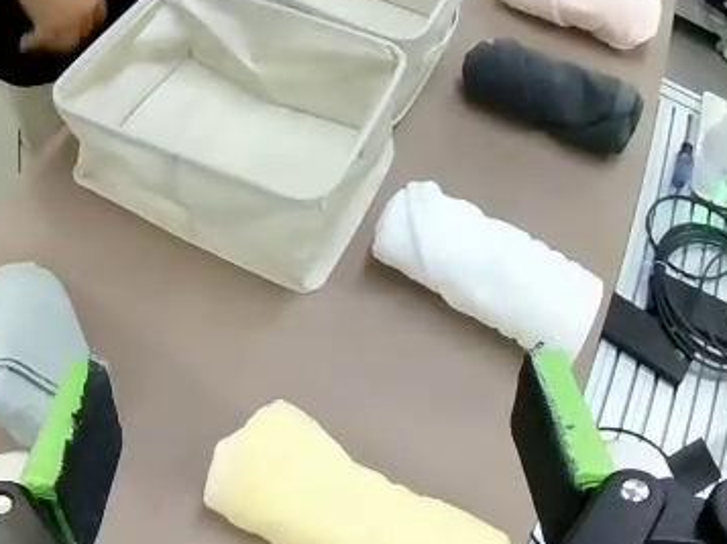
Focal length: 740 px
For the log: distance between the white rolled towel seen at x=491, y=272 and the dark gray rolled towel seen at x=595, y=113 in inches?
10.5 inches.
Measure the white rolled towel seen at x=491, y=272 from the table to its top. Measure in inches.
3.0 inches.
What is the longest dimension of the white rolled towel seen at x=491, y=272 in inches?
8.5 inches.
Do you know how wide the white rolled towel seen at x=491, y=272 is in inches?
3.7 inches.
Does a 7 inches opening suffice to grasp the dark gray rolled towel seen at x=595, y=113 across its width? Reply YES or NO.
YES.
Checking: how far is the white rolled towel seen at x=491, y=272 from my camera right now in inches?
24.7 inches.
